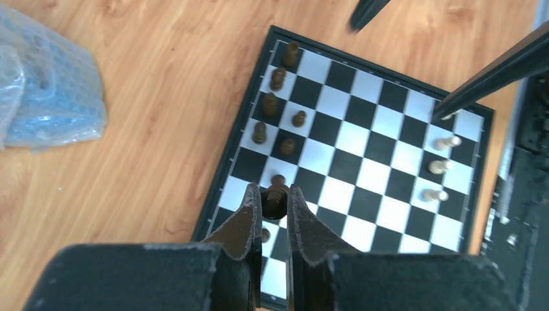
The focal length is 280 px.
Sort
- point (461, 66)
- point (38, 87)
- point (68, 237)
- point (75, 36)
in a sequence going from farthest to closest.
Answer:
1. point (461, 66)
2. point (75, 36)
3. point (68, 237)
4. point (38, 87)

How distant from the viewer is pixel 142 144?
1.077 feet

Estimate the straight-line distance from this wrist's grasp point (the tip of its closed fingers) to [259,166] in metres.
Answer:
0.172

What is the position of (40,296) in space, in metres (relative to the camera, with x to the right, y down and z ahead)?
(-0.028, 0.016, 0.032)

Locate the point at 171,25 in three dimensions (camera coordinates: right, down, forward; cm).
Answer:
(-13.7, -16.9, 35.5)

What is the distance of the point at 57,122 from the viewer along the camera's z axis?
28.0 cm

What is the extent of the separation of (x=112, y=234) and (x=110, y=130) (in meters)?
0.119

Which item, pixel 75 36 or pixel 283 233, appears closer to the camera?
pixel 283 233

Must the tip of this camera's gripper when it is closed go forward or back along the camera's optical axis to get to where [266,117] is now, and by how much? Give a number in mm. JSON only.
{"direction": "forward", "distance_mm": 180}

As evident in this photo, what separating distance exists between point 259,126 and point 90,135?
19.3cm

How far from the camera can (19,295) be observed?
29.0cm

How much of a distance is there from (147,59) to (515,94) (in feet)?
1.672

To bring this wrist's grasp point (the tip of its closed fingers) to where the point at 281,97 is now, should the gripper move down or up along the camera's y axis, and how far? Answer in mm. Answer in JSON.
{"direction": "up", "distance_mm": 90}

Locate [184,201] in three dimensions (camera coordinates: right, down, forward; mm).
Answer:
(-110, 51, 324)

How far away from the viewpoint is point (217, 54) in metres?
0.356

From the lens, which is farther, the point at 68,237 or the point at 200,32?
the point at 200,32

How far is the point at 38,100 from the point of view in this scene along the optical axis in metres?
0.252

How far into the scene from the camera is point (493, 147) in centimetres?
38.3

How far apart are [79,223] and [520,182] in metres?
0.560

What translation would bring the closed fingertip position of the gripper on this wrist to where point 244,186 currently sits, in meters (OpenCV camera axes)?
(-0.038, 0.014, 0.165)

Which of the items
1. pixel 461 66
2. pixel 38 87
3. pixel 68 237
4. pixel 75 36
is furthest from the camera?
pixel 461 66

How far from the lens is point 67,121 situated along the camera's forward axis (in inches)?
11.23

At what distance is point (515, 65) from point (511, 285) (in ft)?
1.229

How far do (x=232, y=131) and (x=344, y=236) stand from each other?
17.5cm

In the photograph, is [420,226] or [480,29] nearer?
[420,226]

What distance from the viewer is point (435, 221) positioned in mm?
335

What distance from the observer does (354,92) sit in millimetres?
348
